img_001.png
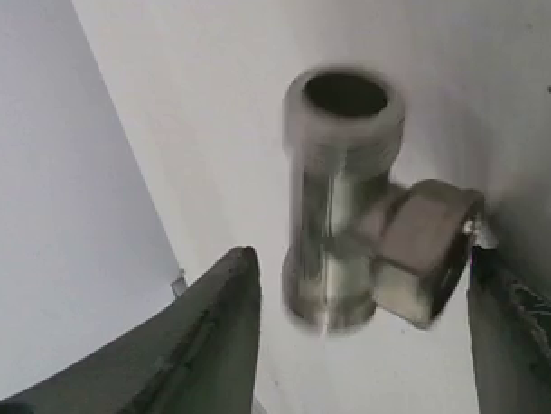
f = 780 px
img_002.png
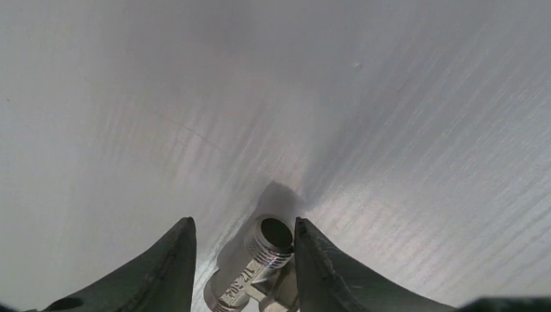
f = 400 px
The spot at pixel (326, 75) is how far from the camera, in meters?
0.126
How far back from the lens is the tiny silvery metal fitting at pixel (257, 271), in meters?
0.153
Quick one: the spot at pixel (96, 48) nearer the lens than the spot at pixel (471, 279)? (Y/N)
Y.
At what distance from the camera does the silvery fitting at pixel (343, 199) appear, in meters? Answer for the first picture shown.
0.122
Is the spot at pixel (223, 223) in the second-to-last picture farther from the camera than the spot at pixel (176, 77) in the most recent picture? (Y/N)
Y.
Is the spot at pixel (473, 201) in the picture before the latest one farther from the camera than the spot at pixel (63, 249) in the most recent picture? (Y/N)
N.
